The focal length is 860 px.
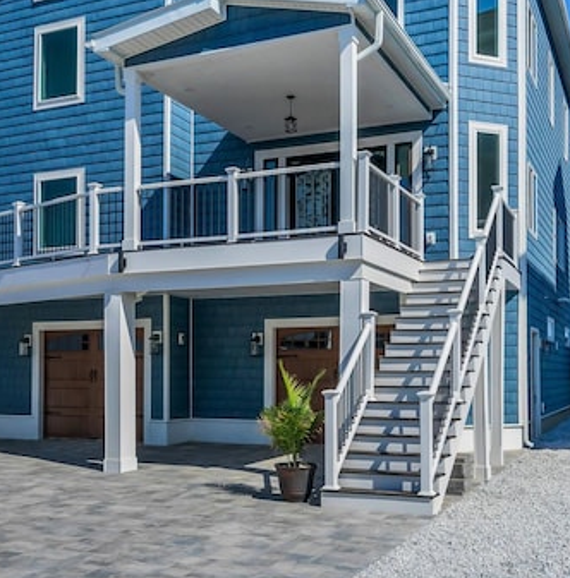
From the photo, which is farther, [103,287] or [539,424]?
[539,424]

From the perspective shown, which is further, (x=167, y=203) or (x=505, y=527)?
(x=167, y=203)

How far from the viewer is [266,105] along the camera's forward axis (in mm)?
13529

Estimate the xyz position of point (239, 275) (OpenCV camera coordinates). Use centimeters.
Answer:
(-60, -18, 1115)

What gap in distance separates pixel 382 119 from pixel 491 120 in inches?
71.2

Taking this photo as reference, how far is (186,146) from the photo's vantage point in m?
15.4

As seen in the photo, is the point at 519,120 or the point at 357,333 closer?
the point at 357,333

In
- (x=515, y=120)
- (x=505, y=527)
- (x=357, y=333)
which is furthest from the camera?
(x=515, y=120)

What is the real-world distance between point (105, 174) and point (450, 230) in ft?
20.6

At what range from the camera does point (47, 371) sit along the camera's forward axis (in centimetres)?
1669

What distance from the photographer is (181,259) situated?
11379 millimetres

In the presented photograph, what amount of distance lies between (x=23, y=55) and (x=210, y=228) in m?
6.15

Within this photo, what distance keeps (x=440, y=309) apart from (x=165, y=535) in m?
5.50

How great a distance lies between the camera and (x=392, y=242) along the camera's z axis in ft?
38.0

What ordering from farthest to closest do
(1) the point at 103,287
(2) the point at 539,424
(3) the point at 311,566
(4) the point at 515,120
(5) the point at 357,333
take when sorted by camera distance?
(2) the point at 539,424 > (4) the point at 515,120 > (1) the point at 103,287 > (5) the point at 357,333 > (3) the point at 311,566

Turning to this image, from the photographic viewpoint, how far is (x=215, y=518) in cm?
862

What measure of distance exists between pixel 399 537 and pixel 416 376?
3.01 metres

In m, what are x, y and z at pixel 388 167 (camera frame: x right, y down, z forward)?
(1.68, -1.99, 14.35)

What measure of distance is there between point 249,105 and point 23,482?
6.64 meters

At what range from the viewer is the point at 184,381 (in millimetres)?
15588

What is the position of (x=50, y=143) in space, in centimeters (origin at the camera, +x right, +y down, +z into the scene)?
(-453, -283, 1632)

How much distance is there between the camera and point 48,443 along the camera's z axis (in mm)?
15768

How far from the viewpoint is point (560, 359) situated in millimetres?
21786
